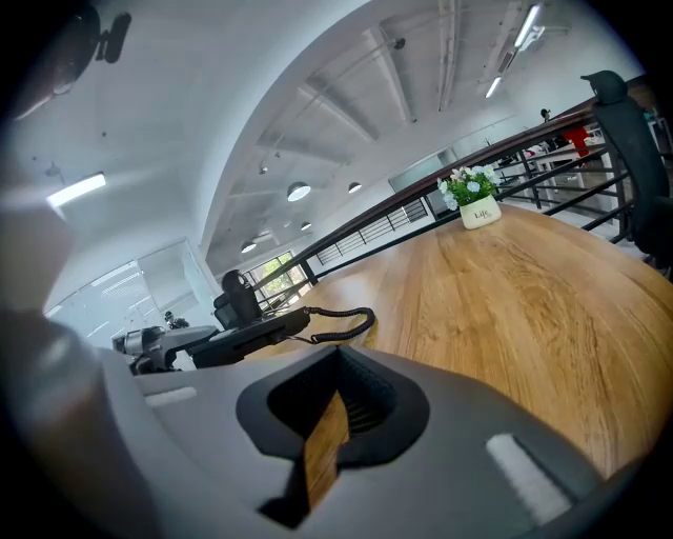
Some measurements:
* **measured distance the phone at pixel (252, 334) to the surface at (251, 307):** 1.31 metres.
* **distant one of the surface at (353, 326), the phone at pixel (252, 334):** The surface at (353, 326).
* **distance the surface at (353, 326) to the surface at (349, 293):** 0.21 metres.
